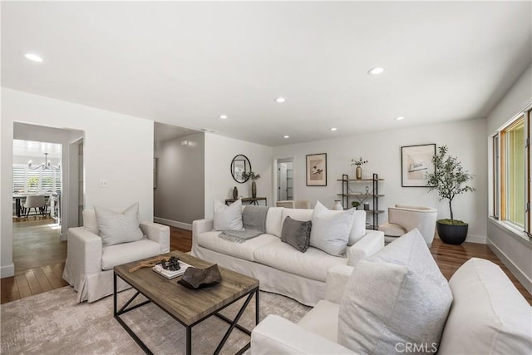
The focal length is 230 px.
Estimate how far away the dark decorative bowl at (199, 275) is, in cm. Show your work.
Edges: (177, 281), (221, 277)
Actual span: about 32.9 cm
Span in the image = sqrt((221 - 177)^2 + (281 - 277)^2) = 44 px
Depth = focal length * actual span / span in the image = 230 * 32.9 / 44 = 172.0 cm
